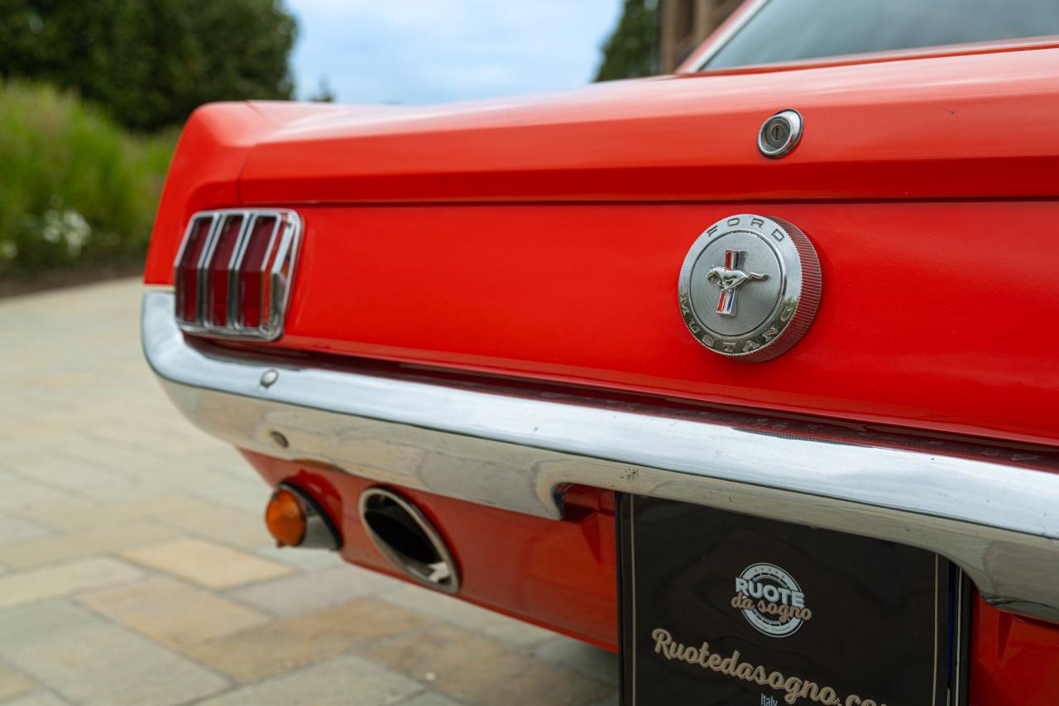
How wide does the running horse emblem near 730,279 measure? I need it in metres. 0.04
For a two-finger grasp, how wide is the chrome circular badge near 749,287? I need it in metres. 0.10
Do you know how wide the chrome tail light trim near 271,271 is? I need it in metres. 0.13
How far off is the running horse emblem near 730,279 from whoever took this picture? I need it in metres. 1.16
